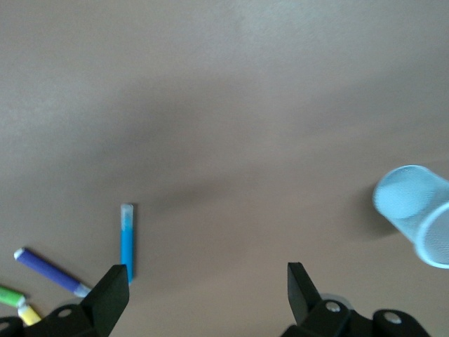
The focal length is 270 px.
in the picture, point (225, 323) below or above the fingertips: below
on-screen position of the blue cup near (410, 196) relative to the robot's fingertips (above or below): above
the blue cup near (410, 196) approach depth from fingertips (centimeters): 15
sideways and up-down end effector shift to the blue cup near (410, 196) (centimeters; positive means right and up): [23, 1]
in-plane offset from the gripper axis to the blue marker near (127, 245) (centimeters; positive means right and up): [-12, -7]
